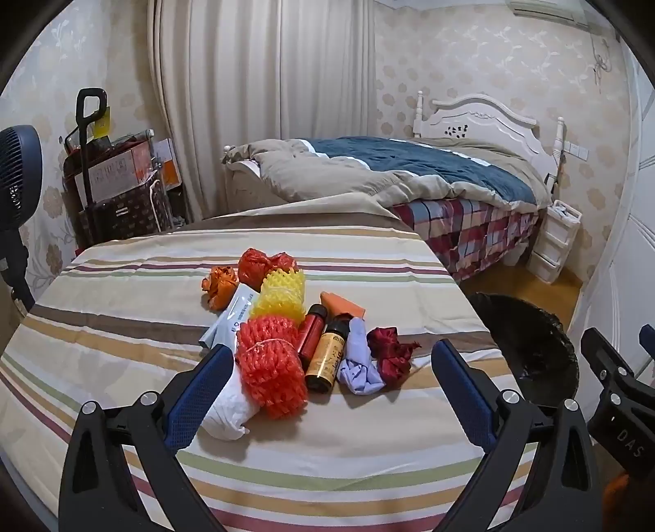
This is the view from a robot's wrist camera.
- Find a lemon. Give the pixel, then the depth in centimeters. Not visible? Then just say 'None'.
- None
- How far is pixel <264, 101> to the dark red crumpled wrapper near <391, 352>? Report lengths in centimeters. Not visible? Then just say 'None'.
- 212.5 cm
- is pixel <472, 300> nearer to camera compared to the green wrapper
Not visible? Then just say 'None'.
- None
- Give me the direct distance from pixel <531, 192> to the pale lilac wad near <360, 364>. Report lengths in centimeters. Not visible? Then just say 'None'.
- Approximately 160.5 cm.
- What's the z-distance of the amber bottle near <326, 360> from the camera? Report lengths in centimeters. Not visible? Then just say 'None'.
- It's roughly 19.8 cm from the lens.
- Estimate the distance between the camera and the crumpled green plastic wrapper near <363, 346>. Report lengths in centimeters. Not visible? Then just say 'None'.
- None
